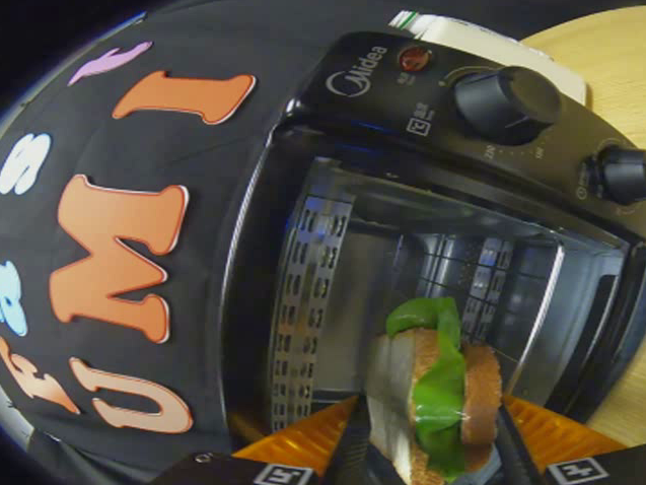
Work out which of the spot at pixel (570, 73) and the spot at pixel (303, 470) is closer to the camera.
spot at pixel (303, 470)
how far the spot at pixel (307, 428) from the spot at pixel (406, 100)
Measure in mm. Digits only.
139
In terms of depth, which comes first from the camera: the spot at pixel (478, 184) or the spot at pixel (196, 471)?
spot at pixel (196, 471)
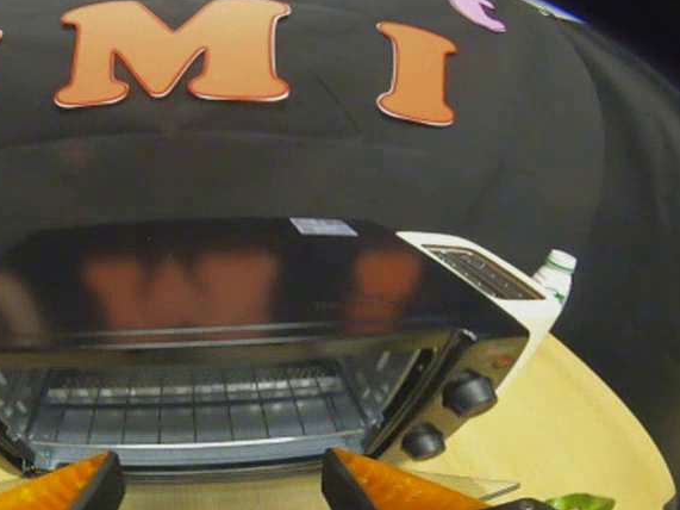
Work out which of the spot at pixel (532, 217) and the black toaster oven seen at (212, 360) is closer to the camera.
black toaster oven seen at (212, 360)
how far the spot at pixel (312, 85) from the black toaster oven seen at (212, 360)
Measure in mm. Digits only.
648
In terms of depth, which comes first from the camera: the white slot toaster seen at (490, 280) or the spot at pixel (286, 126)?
white slot toaster seen at (490, 280)
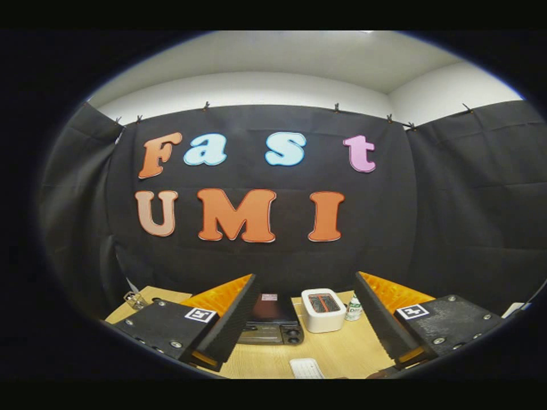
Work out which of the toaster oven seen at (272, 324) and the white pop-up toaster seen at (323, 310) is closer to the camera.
toaster oven
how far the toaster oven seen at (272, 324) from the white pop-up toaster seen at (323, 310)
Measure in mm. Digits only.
212
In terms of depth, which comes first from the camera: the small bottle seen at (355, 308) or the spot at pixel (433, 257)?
small bottle seen at (355, 308)
